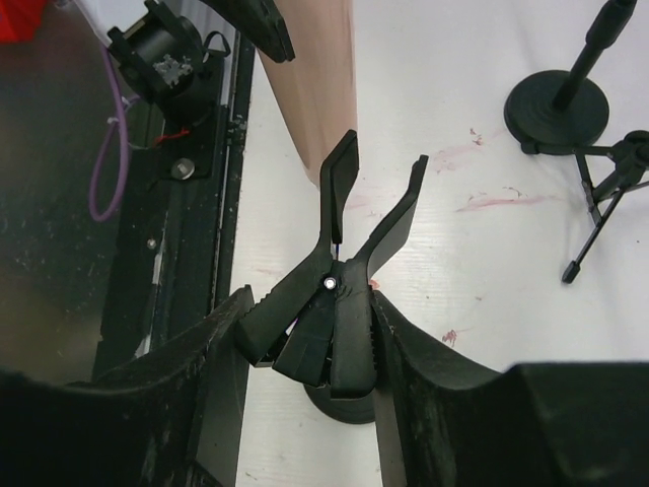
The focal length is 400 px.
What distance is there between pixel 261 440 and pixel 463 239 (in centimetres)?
29.1

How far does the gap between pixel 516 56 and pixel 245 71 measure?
0.353 m

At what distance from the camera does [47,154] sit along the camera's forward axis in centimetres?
54.1

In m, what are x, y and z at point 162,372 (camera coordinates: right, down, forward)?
(-0.031, 0.024, 0.075)

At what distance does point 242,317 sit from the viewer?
0.121m

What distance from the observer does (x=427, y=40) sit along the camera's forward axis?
522mm

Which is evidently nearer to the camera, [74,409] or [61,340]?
[74,409]

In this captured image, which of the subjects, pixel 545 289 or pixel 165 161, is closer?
pixel 545 289

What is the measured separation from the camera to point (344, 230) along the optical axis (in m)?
0.447

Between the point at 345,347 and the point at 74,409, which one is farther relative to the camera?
the point at 345,347

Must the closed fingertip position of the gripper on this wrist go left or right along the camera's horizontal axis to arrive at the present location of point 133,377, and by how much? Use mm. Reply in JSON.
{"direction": "left", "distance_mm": 29}

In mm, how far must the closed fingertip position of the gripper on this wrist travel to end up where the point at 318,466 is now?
291

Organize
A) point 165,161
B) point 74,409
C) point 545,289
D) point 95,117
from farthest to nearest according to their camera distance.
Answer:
point 95,117 > point 165,161 > point 545,289 > point 74,409

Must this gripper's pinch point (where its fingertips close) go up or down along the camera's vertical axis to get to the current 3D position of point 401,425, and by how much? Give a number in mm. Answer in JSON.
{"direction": "down", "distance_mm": 18}

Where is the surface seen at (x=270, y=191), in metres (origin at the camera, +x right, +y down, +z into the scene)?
(-0.068, -0.065, 0.477)

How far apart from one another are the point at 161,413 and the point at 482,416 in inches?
1.91

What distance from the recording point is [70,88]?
0.577 metres

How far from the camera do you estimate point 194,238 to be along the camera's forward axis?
470mm

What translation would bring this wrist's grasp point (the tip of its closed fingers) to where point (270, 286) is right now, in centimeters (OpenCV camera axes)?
(-5.6, 2.5, 28.8)

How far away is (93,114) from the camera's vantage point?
0.554 meters

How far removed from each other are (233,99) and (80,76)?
251 millimetres

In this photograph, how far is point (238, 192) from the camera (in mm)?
487

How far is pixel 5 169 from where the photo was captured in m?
0.542

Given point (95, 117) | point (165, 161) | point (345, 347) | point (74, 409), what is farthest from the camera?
point (95, 117)

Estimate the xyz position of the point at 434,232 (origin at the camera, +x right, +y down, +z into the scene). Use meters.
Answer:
(0.116, -0.014, 0.433)

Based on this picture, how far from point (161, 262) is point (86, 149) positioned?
21.3cm

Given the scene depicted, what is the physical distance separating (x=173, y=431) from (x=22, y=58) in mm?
774
